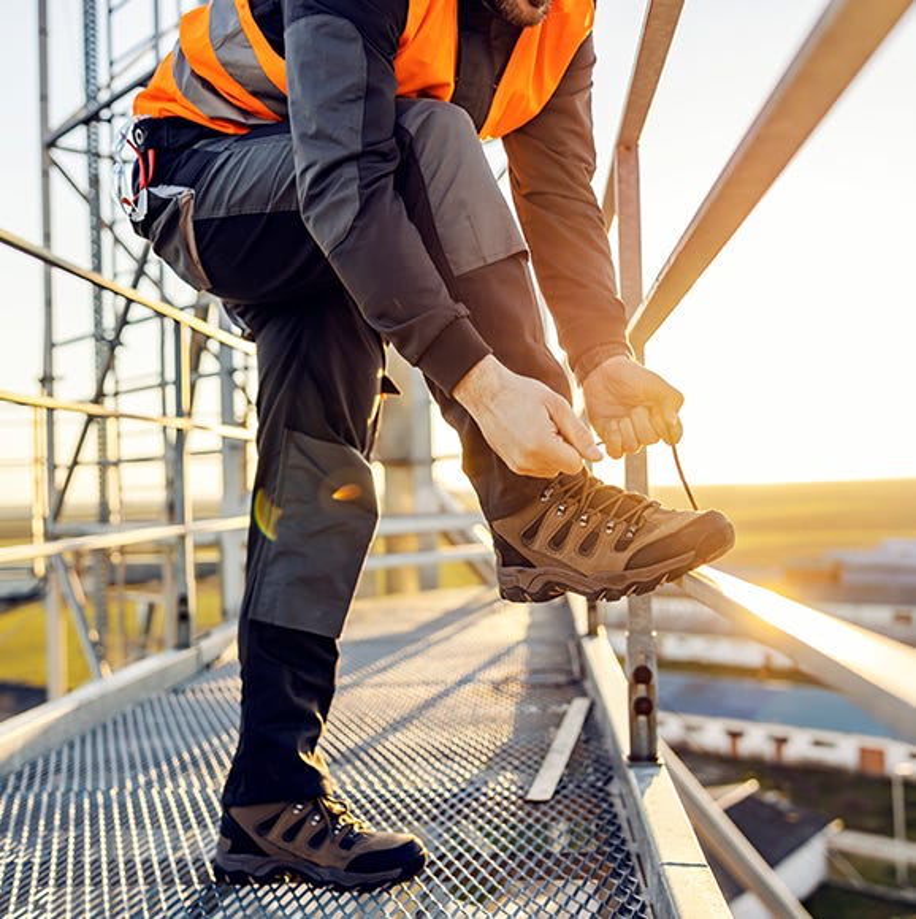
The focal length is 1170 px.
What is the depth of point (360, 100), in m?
1.260
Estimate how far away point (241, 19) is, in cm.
140.4
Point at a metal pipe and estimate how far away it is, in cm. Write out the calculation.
Position in the image: (634, 477)
Edges: (629, 149), (644, 758)
Apparent size = √((644 − 629)² + (758 − 149)²) = 609 px
True size ≈ 89.4 cm
Depth = focal length × true size ÷ apparent size = 1170 × 89.4 ÷ 609 = 171.8 cm
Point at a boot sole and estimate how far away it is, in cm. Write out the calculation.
Position in the image: (609, 582)
Edges: (501, 594), (732, 544)
Apparent size = √((732 − 501)² + (594 − 544)²) = 236 px
True size ≈ 26.8 cm
Depth = focal length × true size ÷ apparent size = 1170 × 26.8 ÷ 236 = 132.9 cm
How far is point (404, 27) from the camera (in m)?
1.338
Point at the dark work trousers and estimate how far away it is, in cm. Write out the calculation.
Position in the image: (332, 395)
Edges: (289, 799), (403, 100)
Apparent size = √((403 − 289)² + (799 − 100)²) = 708 px
True size ≈ 88.9 cm
Depth = focal length × true size ÷ apparent size = 1170 × 88.9 ÷ 708 = 146.9 cm
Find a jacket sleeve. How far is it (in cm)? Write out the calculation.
Position in the image: (569, 221)
Edges: (585, 376), (588, 37)
Apparent size = √((588 − 585)² + (376 − 37)²) = 339 px
True size ≈ 47.3 cm
Depth = focal length × true size ÷ apparent size = 1170 × 47.3 ÷ 339 = 163.2 cm
